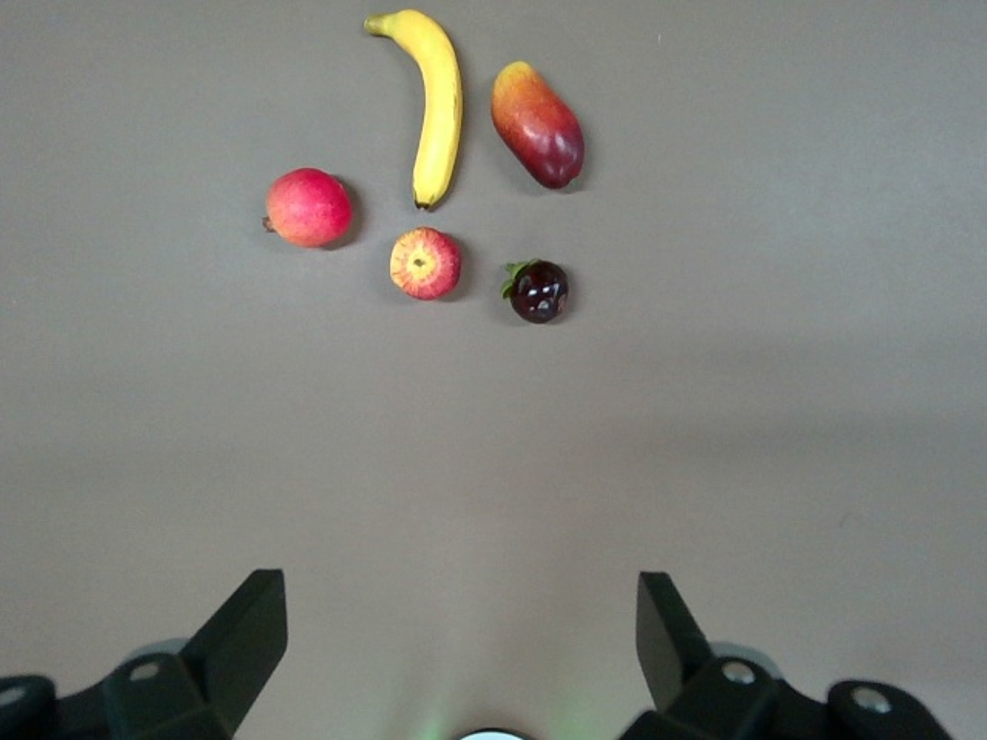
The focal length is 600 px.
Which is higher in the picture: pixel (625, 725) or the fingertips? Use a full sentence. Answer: The fingertips are higher in the picture.
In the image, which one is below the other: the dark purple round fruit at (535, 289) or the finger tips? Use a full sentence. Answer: The finger tips appear below the dark purple round fruit at (535, 289) in the image.
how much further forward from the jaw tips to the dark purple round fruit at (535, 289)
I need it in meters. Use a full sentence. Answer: Looking down the gripper's axis, the fingertips are behind the dark purple round fruit at (535, 289) by 0.416 m.
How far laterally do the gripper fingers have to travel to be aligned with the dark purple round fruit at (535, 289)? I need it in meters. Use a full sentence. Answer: The off-center distance of the dark purple round fruit at (535, 289) from the gripper centerline is 0.045 m to the right.
